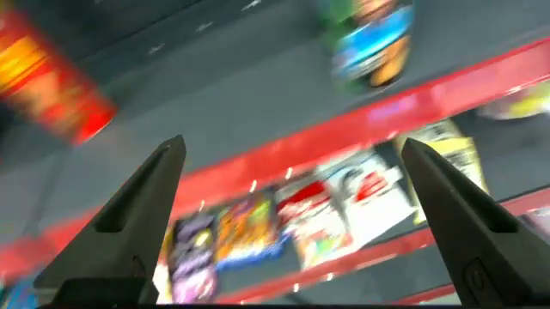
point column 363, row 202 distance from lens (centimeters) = 62
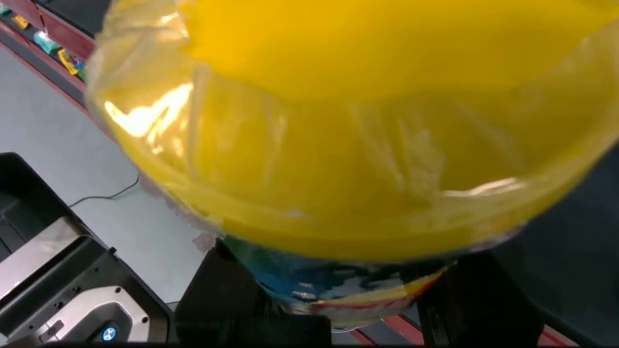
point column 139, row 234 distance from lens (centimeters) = 136
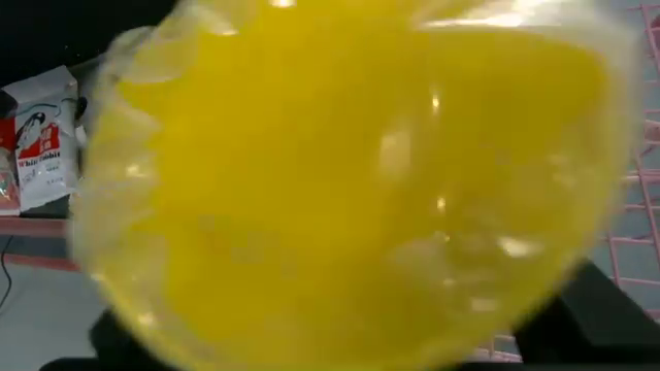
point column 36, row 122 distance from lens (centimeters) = 54
